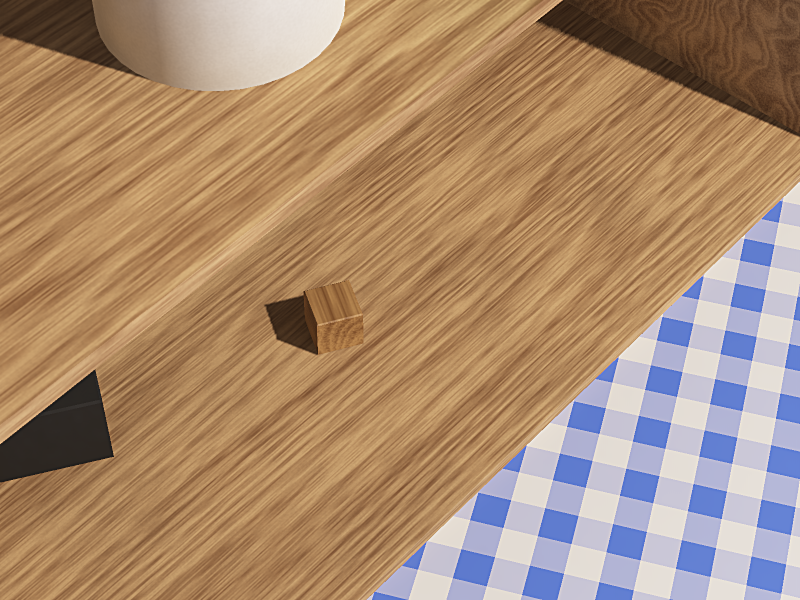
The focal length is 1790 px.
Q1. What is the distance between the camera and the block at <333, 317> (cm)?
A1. 64.8

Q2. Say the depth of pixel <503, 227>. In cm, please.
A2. 70.0

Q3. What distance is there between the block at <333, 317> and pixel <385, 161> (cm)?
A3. 9.9

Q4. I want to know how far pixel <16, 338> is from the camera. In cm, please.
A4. 39.6

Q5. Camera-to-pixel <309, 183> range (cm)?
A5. 42.6

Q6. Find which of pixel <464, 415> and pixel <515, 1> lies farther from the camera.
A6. pixel <464, 415>

